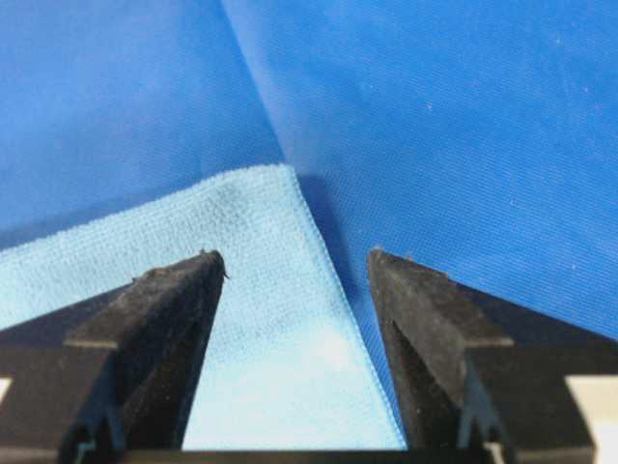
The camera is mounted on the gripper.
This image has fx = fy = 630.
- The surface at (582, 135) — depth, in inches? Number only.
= 9.7
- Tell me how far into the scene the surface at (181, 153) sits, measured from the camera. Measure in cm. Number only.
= 24.7
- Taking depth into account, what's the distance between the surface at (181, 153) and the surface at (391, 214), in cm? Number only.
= 8.6
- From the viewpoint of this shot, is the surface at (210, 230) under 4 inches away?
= No.
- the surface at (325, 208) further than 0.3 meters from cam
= No.
